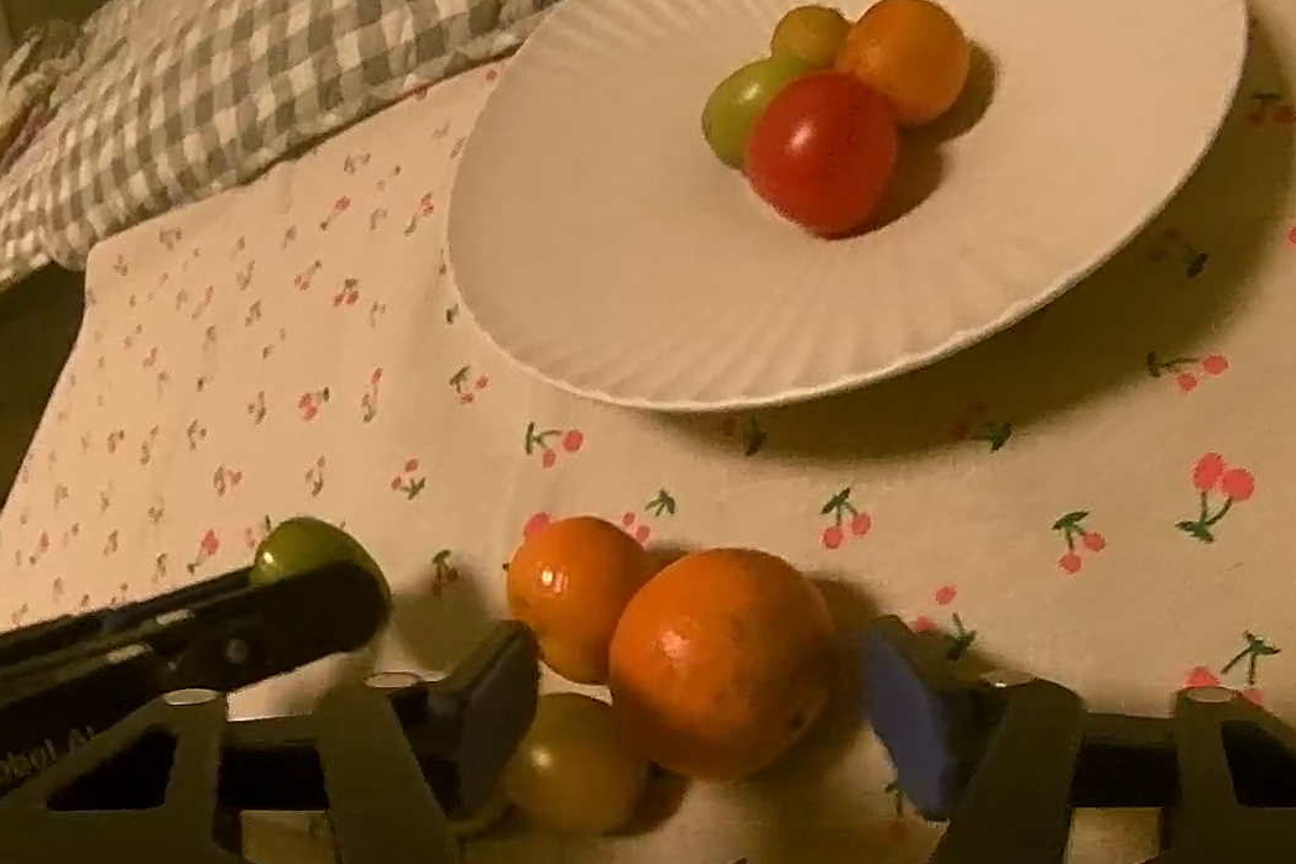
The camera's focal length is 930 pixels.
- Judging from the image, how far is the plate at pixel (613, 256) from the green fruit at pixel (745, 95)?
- It comes to 55 mm.
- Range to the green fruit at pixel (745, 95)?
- Approximately 235 mm.
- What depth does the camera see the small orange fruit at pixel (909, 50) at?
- It's about 212 mm away.
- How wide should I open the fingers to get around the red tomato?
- I'd estimate 35 mm.
